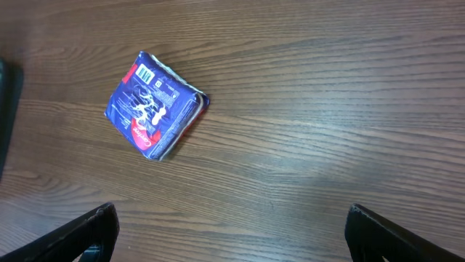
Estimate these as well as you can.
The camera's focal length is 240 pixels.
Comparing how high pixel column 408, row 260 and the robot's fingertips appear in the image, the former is lower.
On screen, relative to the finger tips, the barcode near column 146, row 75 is higher.
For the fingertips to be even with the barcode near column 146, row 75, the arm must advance 28.5 cm.
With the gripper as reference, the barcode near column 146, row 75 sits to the left.
